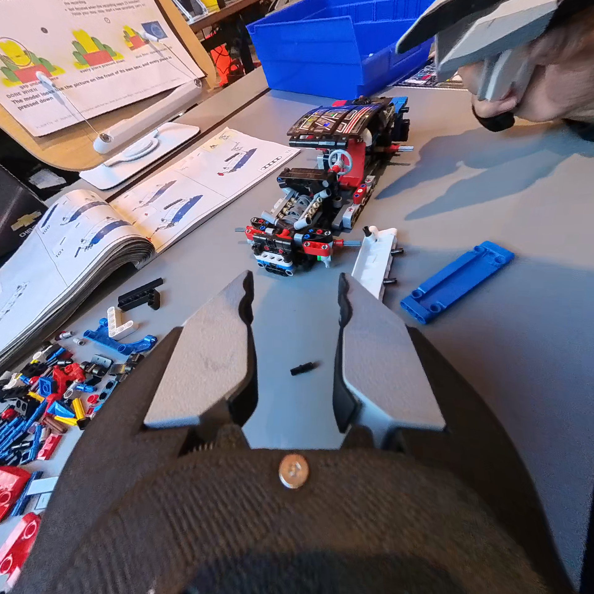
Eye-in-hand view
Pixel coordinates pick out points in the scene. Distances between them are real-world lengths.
Straight-line distance, the spot at x=477, y=314 to the spot at x=333, y=184: 15 centimeters.
Straight-line distance, the spot at x=169, y=17 to the spot at x=22, y=338: 53 centimeters.
Straight-line distance, the spot at x=151, y=256 to the spot at x=513, y=583: 33 centimeters.
The spot at x=169, y=17 and the spot at x=513, y=583 differ in depth, and the closer of them is the spot at x=513, y=583.
From the lens, the spot at x=477, y=314 is about 17 centimeters away.
The range from the camera to the spot at x=151, y=256 is 29 centimeters.
